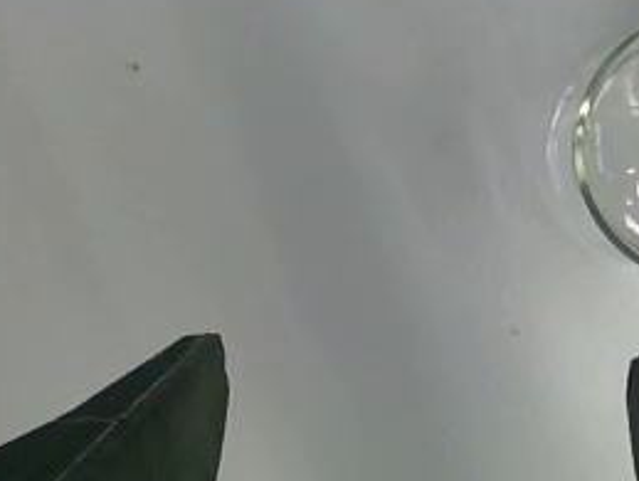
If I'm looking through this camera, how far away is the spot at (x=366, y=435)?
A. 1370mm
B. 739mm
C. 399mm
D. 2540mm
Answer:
C. 399mm
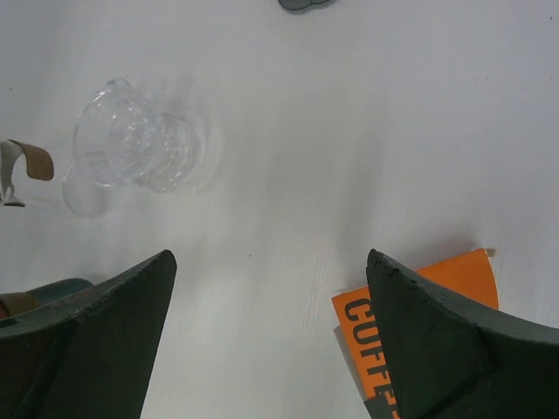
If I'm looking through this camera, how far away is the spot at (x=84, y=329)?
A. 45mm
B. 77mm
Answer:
B. 77mm
